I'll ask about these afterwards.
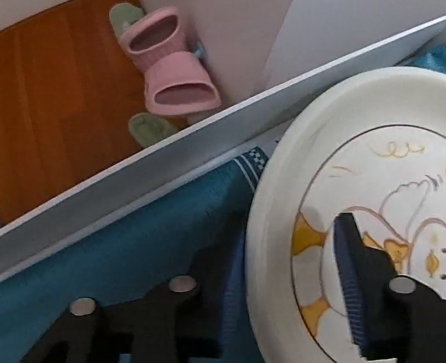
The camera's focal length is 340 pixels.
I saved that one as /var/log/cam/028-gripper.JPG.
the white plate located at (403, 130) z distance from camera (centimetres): 12.9
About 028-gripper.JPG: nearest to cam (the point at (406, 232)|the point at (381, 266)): point at (381, 266)
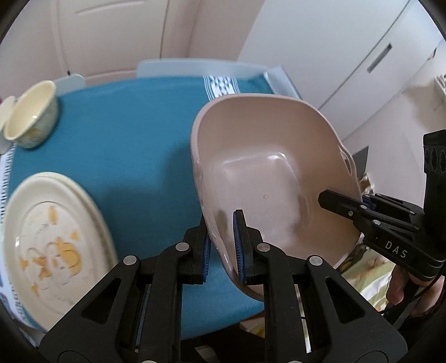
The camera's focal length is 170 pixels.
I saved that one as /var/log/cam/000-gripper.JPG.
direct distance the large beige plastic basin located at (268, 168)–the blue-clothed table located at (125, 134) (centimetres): 18.0
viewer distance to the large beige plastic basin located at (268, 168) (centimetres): 18.2
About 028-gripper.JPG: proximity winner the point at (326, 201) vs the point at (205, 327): point at (205, 327)
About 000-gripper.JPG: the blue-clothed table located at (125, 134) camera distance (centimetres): 19.1
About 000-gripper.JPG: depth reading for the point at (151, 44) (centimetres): 70.6
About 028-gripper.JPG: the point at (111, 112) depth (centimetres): 80.6
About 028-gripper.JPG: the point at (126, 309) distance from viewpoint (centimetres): 8.1
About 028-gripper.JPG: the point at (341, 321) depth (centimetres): 11.4
